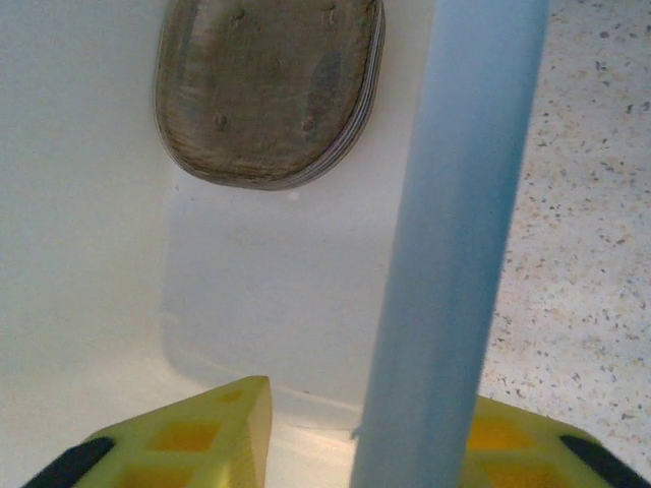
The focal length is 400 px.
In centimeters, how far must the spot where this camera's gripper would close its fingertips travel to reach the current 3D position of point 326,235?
15.3

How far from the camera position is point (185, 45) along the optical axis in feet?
0.852

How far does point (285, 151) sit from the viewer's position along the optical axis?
0.779 ft

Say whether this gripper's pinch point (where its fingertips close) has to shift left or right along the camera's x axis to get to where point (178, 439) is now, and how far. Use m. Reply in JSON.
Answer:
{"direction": "left", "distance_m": 0.029}

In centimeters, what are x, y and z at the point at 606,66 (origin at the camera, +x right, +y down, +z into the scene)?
(13.7, -8.9, 19.3)

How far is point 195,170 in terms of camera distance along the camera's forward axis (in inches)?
10.17

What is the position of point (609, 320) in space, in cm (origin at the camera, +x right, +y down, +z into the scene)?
(13.6, 3.5, 19.0)

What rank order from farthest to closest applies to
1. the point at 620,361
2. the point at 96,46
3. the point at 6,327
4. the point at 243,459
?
the point at 96,46 > the point at 6,327 > the point at 620,361 > the point at 243,459

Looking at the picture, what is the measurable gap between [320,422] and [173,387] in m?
0.113

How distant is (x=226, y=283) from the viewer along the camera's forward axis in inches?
10.49

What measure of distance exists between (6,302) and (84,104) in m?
0.123

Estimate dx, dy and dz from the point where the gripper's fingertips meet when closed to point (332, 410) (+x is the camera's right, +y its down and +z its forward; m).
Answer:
(0.002, 0.062, 0.145)

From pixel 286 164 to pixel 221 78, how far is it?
0.238ft

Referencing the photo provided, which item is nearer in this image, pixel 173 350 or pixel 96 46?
pixel 96 46

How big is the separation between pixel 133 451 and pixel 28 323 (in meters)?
0.212

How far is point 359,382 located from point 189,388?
0.125 m

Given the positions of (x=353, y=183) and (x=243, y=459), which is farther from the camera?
(x=353, y=183)

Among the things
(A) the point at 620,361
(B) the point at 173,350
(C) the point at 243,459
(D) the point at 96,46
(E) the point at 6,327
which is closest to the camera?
(C) the point at 243,459

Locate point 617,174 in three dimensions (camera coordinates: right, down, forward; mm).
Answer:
(140, -36, 190)

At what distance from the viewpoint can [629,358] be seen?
7.37 inches

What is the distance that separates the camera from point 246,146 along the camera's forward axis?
0.245 m

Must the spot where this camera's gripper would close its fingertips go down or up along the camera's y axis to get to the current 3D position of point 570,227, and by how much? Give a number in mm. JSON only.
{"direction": "up", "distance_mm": 45}

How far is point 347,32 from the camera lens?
0.223m

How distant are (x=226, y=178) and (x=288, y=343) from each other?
10.9 cm

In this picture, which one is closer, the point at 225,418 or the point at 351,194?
the point at 225,418

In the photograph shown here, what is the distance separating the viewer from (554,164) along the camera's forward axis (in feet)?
0.655

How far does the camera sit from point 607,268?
19.1 centimetres
